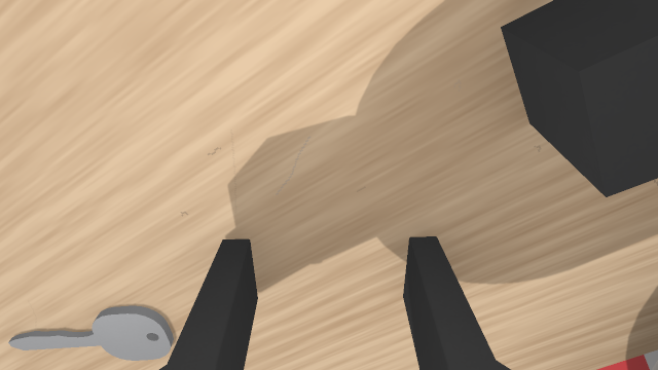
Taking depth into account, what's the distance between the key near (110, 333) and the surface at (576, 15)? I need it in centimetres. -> About 15.0 cm, straight-line.
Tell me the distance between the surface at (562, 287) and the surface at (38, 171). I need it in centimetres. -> My estimate is 15.0 cm.
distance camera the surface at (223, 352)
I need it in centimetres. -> I'd estimate 8.2 cm.
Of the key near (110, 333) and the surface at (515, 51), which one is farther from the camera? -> the key near (110, 333)
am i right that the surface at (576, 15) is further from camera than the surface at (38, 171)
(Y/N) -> N
